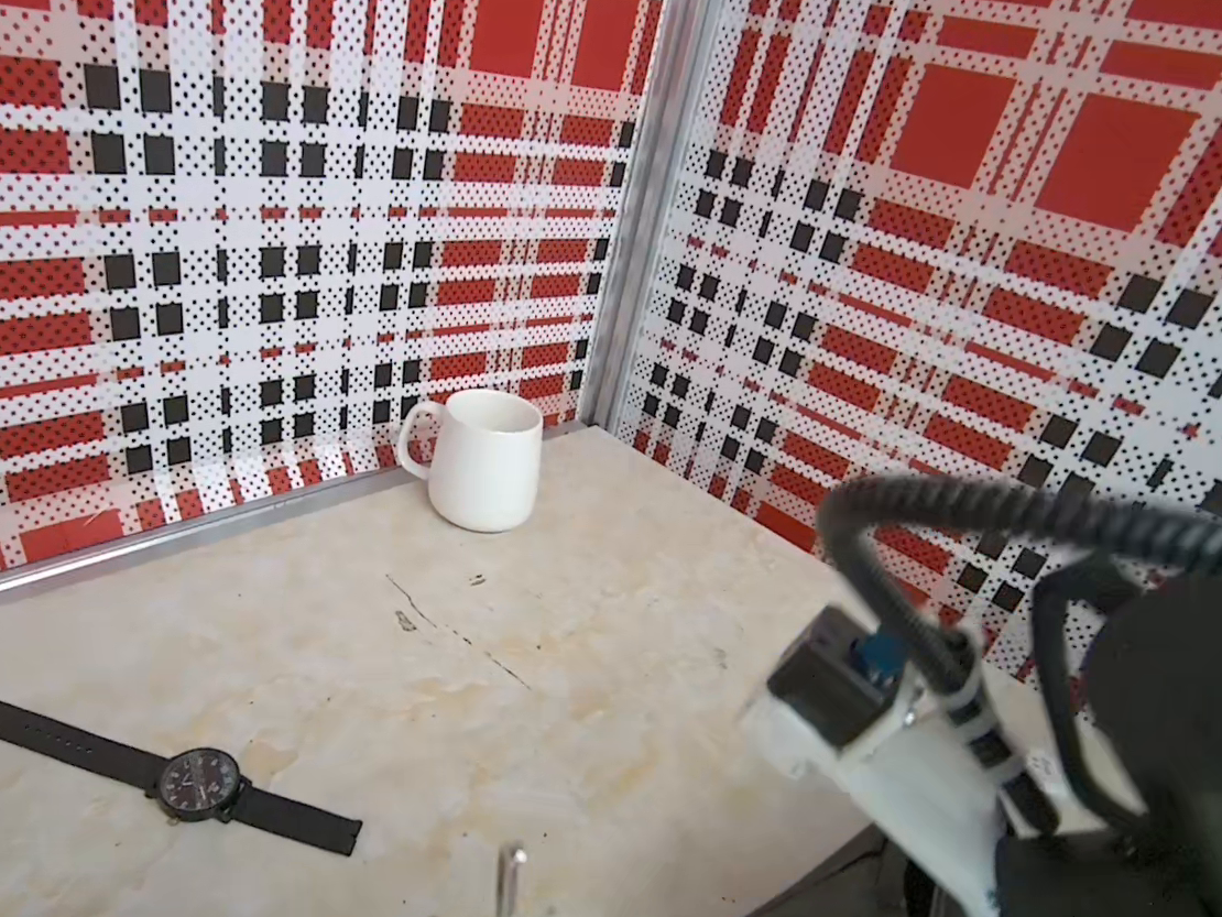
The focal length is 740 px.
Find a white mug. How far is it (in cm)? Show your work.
Location: (479, 477)
Edge pixels: (461, 525), (473, 389)
Apparent size = sqrt((473 - 461)^2 + (525 - 389)^2) = 137 px
True size ≈ 11.0 cm
Distance from the camera = focal length * true size / apparent size = 740 * 11.0 / 137 = 59.4 cm
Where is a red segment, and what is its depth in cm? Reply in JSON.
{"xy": [1125, 138], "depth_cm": 51.2}
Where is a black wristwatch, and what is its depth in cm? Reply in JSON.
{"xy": [200, 788], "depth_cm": 38.7}
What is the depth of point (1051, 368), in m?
0.581
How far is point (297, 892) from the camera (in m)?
0.360
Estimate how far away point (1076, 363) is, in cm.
56.9
